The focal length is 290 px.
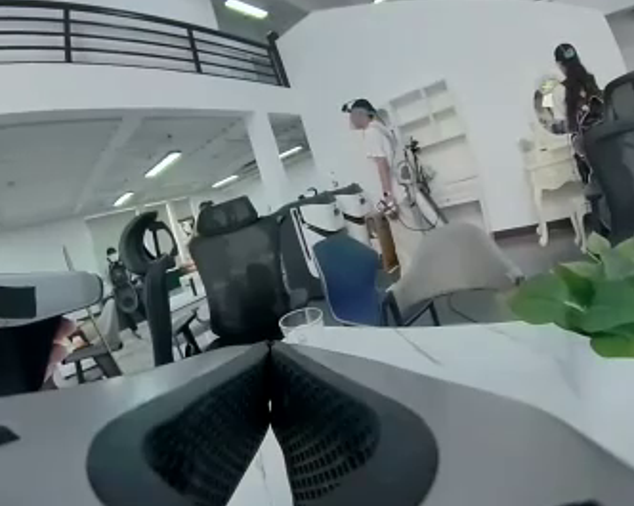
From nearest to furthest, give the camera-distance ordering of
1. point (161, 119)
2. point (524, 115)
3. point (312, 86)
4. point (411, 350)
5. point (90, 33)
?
point (411, 350)
point (90, 33)
point (524, 115)
point (161, 119)
point (312, 86)

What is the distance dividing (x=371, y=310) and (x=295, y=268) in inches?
63.31

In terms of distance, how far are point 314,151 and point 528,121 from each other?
8.374 ft

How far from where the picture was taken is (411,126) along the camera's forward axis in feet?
9.73

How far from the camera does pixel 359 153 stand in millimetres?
3379

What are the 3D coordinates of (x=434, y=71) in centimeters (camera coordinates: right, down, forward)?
(131.8, -188.2, 265.9)

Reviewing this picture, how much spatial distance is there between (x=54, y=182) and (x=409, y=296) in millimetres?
4811

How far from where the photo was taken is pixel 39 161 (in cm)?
244.2

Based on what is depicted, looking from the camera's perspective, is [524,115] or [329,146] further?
[329,146]

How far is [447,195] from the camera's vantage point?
9.886ft

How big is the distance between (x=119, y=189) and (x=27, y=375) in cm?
609.7

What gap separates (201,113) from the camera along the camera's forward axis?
2677 millimetres

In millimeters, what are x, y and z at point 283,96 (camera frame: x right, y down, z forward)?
(-418, -2121, 3537)

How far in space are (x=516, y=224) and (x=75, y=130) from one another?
15.668 ft

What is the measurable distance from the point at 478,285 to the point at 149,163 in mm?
4853

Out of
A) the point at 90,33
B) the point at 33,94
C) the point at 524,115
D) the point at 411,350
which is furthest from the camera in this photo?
the point at 524,115

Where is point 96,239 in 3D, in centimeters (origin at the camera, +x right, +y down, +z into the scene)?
(-491.4, -15.8, 538.9)

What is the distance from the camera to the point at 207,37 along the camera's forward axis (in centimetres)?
287.5

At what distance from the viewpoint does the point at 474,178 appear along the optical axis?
282.2 centimetres

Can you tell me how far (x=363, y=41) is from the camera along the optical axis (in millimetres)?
2921

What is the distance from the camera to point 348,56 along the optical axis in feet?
10.10

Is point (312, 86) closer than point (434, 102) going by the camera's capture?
No

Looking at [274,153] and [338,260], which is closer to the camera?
[338,260]
